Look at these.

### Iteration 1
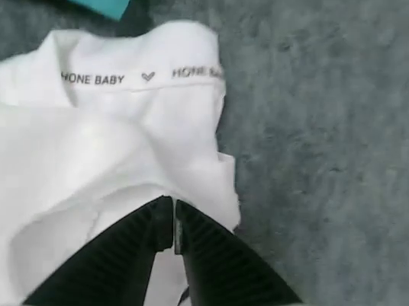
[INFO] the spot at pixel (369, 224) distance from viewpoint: 21.7 centimetres.
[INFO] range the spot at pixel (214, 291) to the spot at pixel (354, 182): 15.2 centimetres.

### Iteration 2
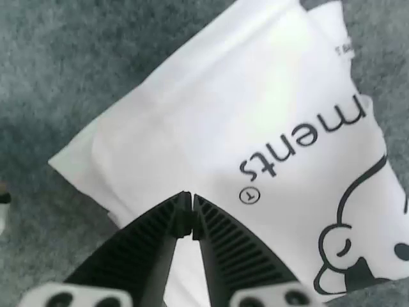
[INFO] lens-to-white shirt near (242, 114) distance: 16.5 centimetres.

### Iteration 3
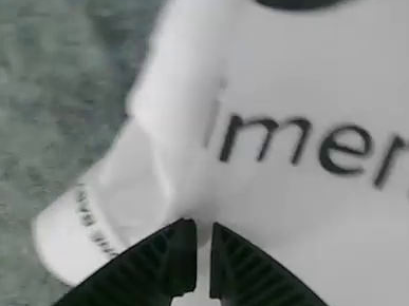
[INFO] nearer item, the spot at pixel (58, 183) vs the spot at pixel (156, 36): The spot at pixel (156, 36).
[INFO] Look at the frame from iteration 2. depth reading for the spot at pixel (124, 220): 18.2 centimetres.
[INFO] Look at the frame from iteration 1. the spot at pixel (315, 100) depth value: 19.3 centimetres.
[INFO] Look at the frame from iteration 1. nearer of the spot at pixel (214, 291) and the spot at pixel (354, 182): The spot at pixel (214, 291).
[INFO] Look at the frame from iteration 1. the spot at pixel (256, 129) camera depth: 18.4 centimetres.
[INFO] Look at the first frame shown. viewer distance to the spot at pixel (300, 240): 20.2 centimetres.
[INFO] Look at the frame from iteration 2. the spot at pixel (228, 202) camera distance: 17.2 centimetres.
